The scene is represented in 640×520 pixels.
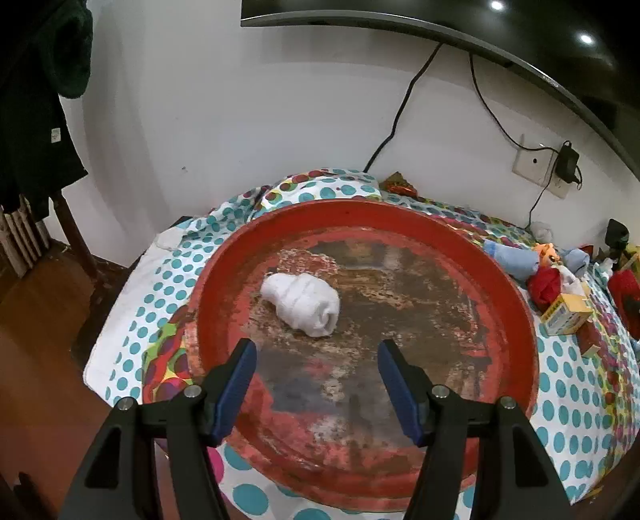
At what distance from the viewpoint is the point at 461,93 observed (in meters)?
0.28

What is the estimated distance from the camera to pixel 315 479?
11.4cm

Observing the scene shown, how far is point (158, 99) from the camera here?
39.2 centimetres

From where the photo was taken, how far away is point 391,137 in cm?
37.9

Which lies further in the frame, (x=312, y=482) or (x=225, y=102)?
(x=225, y=102)

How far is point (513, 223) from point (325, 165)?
430mm

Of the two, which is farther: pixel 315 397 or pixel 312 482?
pixel 315 397

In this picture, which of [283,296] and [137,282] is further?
[137,282]

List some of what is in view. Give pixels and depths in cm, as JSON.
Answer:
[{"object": "white sock roll", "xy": [304, 302], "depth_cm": 18.8}, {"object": "round red tray", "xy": [516, 320], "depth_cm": 19.4}]

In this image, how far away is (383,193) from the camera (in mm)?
425

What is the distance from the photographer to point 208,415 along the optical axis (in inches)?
2.55

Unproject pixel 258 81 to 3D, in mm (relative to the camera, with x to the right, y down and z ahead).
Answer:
(-111, -377, 353)

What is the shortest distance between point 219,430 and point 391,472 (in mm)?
134

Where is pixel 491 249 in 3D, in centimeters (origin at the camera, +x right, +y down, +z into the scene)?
(25.0, -3.8, 28.3)

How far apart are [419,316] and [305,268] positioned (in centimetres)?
13.1

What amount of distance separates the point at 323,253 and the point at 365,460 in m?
0.22

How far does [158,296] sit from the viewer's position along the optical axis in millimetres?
409

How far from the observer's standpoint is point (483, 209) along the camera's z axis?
1.345 feet
